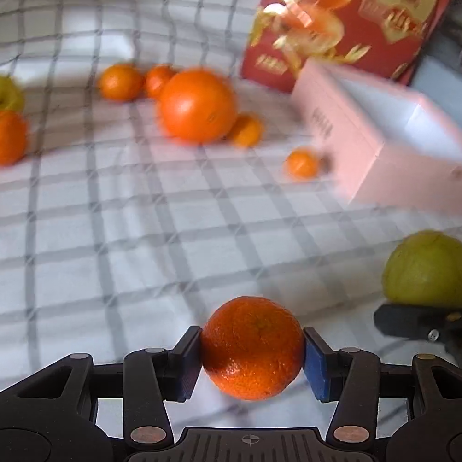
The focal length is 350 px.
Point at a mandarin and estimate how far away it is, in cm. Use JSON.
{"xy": [252, 351], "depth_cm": 12.0}
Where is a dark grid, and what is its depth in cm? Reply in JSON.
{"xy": [190, 285], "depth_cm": 20.2}
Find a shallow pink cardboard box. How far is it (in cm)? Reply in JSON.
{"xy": [392, 148], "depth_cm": 25.2}
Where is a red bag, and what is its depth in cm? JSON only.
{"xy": [364, 8], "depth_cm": 33.7}
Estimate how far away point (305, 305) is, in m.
0.213
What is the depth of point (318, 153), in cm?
34.2
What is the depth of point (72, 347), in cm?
15.6
